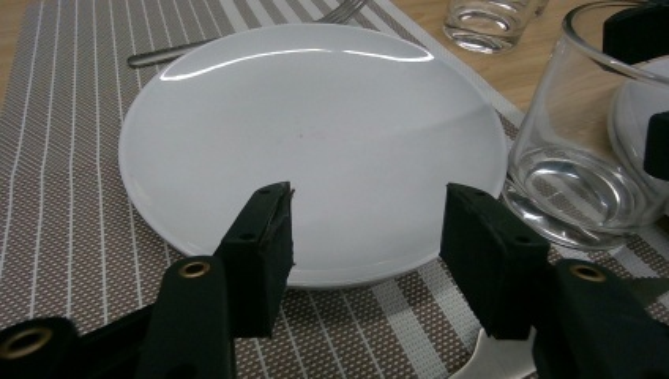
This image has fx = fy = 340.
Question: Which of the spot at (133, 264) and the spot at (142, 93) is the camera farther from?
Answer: spot at (142, 93)

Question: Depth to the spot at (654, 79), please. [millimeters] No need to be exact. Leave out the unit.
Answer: 107

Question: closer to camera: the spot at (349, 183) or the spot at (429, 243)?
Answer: spot at (429, 243)

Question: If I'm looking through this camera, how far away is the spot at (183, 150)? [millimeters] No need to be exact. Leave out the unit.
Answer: 179

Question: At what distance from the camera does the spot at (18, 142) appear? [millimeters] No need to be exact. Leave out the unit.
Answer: 188

